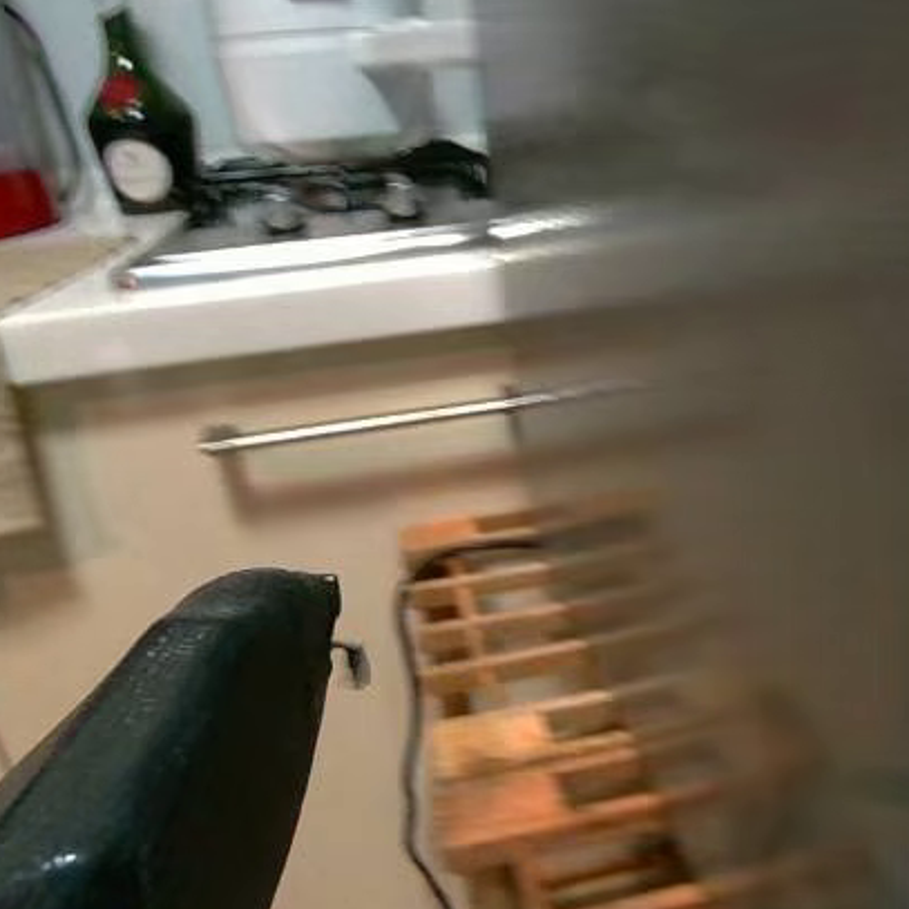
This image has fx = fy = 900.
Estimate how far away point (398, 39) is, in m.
0.732
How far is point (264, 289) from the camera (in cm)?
54.0
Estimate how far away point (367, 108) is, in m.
0.797
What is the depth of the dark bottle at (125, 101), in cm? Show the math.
Real span: about 7.6 cm
Edges: (90, 116), (167, 85)
Apparent span = sqrt((167 - 90)^2 + (116 - 85)^2) = 83 px
Depth = focal length * real span / apparent span = 900 * 7.6 / 83 = 82.4 cm
